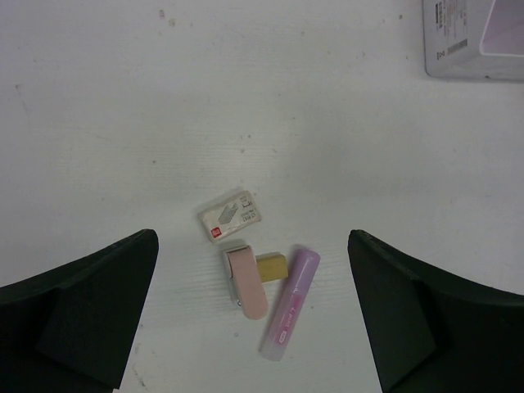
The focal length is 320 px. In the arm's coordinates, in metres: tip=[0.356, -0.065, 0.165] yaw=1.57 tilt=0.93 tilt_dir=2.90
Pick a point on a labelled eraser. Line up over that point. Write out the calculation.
Labelled eraser: pixel (235, 213)
Going straight down, the gripper lands at: (209, 219)
Gap right in the image ≈ 0.025 m
Gap up in the image ≈ 0.005 m
Image right, in the arm's axes = (cos(yaw), sin(yaw)) = (cos(1.57), sin(1.57)) = (0.001, 1.000)
Image up, in the arm's axes = (-sin(yaw), cos(yaw)) = (-1.000, 0.001)
Move = gap right * image right + gap up * image up = 0.025 * (0.001, 1.000) + 0.005 * (-1.000, 0.001) = (-0.005, 0.025) m
Target = tip + move = (0.356, -0.065) + (-0.005, 0.025) = (0.351, -0.040) m
Distance to move = sqrt((-0.005)^2 + 0.025^2) = 0.025 m
Lined up before the move (within 0.02 m)? 0.025 >= 0.02, so no
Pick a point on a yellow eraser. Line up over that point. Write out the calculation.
Yellow eraser: pixel (272, 266)
Going straight down, the gripper lands at: (209, 219)
Gap right in the image ≈ 0.062 m
Gap up in the image ≈ -0.049 m
Image right, in the arm's axes = (cos(yaw), sin(yaw)) = (cos(1.57), sin(1.57)) = (0.001, 1.000)
Image up, in the arm's axes = (-sin(yaw), cos(yaw)) = (-1.000, 0.001)
Move = gap right * image right + gap up * image up = 0.062 * (0.001, 1.000) + (-0.049) * (-1.000, 0.001) = (0.049, 0.062) m
Target = tip + move = (0.356, -0.065) + (0.049, 0.062) = (0.405, -0.003) m
Distance to move = sqrt(0.049^2 + 0.062^2) = 0.079 m
Lined up before the move (within 0.02 m)? 0.079 >= 0.02, so no
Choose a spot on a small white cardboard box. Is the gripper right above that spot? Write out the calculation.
Small white cardboard box: pixel (473, 37)
Going straight down, the gripper lands at: (209, 219)
Gap right in the image ≈ 0.255 m
Gap up in the image ≈ 0.177 m
Image right, in the arm's axes = (cos(yaw), sin(yaw)) = (cos(1.57), sin(1.57)) = (0.001, 1.000)
Image up, in the arm's axes = (-sin(yaw), cos(yaw)) = (-1.000, 0.001)
Move = gap right * image right + gap up * image up = 0.255 * (0.001, 1.000) + 0.177 * (-1.000, 0.001) = (-0.177, 0.255) m
Target = tip + move = (0.356, -0.065) + (-0.177, 0.255) = (0.179, 0.190) m
Distance to move = sqrt((-0.177)^2 + 0.255^2) = 0.310 m
Lined up (within 0.02 m)? 0.310 >= 0.02, so no
